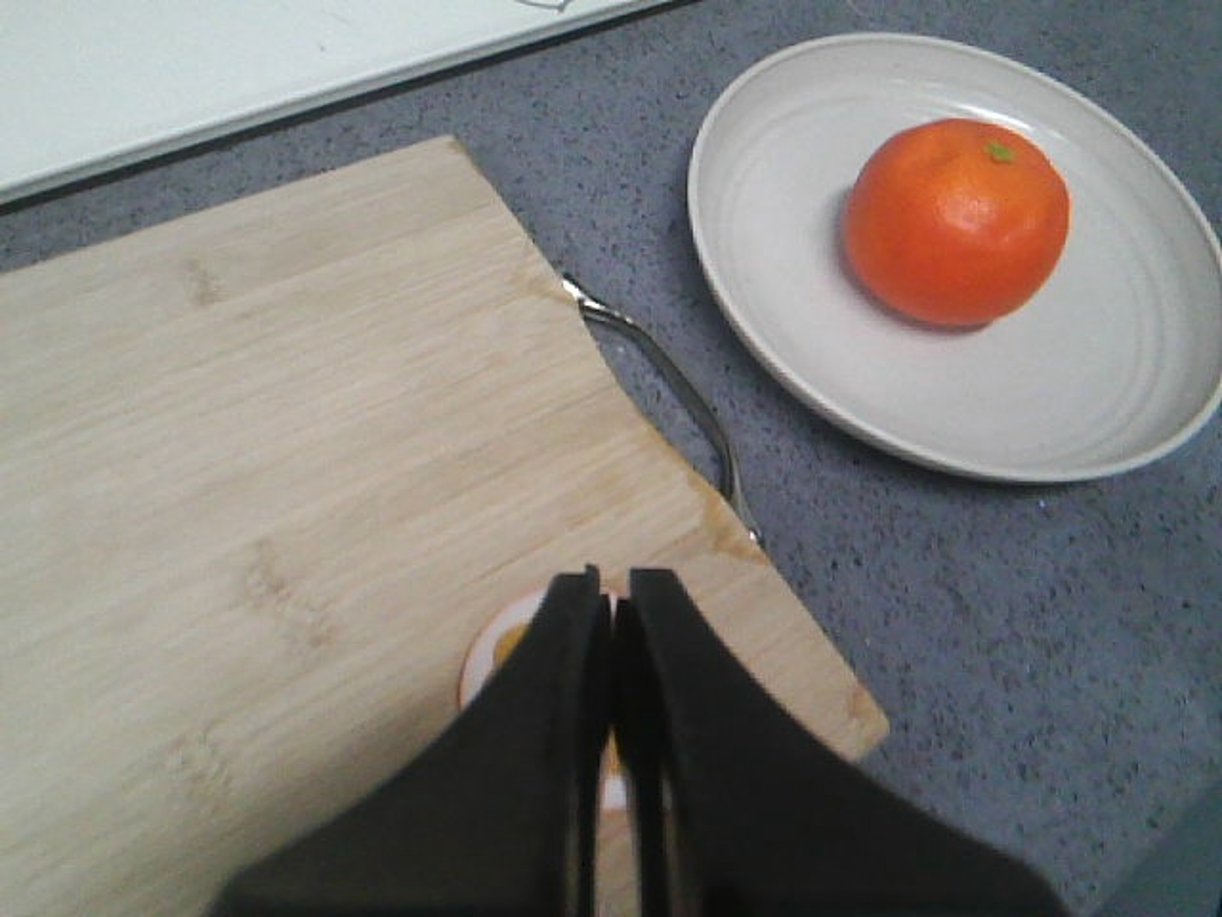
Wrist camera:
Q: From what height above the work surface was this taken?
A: about 25.5 centimeters
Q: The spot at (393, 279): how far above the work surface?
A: about 1.6 centimeters
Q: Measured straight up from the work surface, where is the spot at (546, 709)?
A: about 16.7 centimeters
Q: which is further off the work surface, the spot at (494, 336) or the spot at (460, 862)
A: the spot at (460, 862)
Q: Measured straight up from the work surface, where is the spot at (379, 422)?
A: about 1.6 centimeters
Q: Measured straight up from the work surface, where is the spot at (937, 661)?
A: about 0.0 centimeters
